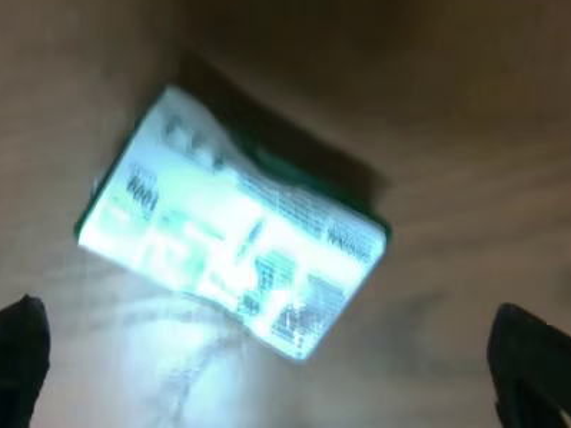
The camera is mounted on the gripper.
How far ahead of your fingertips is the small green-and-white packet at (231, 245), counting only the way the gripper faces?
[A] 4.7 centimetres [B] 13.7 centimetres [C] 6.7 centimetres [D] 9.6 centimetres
[A] 4.7 centimetres

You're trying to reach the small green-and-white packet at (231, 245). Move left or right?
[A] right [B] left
[B] left

